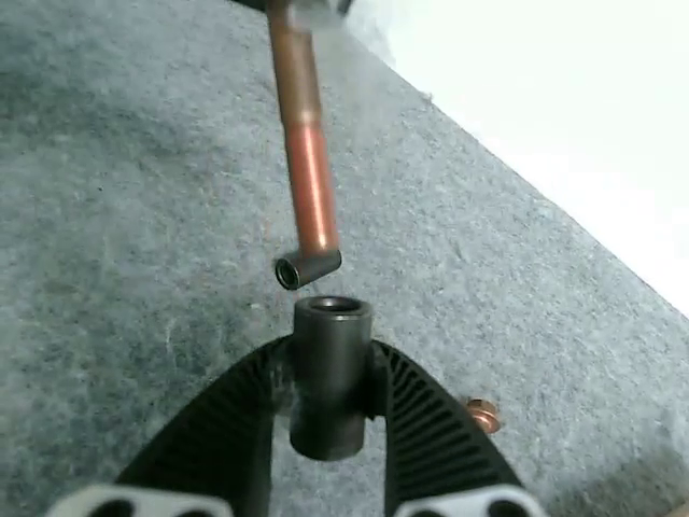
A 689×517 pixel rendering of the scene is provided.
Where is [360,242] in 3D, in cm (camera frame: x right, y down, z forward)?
(0.1, -1.0, 29.5)

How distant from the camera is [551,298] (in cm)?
34.5

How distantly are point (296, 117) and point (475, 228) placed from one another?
0.859 ft

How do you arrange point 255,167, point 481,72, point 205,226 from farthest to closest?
point 481,72
point 255,167
point 205,226

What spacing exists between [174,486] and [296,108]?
0.285ft

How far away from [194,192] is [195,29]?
7.24 inches

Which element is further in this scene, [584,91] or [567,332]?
[584,91]

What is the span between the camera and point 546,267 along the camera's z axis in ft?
1.209

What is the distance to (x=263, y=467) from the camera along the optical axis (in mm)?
89

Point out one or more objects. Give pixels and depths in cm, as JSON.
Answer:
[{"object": "black sleeve", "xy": [327, 377], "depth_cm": 11.4}, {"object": "bolt", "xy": [304, 162], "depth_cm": 12.0}]

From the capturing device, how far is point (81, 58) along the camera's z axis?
0.295 m

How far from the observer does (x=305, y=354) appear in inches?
4.54

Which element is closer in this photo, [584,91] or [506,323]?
[506,323]

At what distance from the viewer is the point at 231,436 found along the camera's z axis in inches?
3.48

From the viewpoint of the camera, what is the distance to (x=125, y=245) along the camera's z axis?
0.223 metres

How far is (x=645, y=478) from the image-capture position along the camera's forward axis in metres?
0.269

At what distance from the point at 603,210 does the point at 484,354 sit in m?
0.224

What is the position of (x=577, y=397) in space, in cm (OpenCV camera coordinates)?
(13.0, 8.2, 28.9)
